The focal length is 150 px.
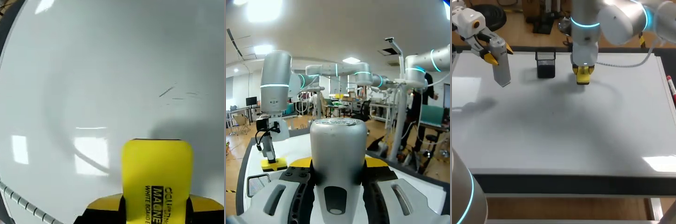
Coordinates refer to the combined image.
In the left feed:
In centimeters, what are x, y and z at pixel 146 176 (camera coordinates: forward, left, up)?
(8.3, -2.0, -4.0)

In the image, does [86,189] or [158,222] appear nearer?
[158,222]

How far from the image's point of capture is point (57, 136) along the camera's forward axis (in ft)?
0.605

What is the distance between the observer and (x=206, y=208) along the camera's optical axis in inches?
2.33

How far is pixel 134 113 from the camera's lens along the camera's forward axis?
0.510ft

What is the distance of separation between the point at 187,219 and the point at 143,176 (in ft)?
0.134

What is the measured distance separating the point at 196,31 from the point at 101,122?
0.514 feet

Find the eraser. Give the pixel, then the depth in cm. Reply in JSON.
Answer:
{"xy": [156, 188], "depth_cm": 8.0}

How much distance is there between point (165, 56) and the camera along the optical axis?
15.0 cm

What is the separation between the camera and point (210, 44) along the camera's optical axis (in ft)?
0.441

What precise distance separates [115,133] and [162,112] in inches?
2.17

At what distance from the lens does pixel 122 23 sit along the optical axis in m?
0.169

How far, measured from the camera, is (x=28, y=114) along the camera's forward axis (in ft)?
0.673

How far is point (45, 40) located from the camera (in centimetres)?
20.9

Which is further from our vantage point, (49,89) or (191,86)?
(49,89)

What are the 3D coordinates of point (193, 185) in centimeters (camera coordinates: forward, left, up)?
(13.0, -8.6, -8.1)

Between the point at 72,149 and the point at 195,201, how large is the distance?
0.147m

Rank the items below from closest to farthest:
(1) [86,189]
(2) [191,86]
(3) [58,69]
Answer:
(2) [191,86]
(1) [86,189]
(3) [58,69]
